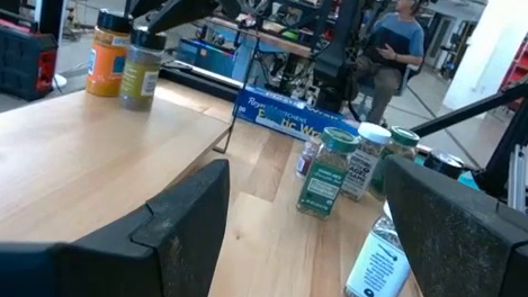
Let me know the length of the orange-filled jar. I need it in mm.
111 millimetres
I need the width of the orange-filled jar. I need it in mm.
43 millimetres
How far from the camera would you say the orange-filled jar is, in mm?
472 millimetres
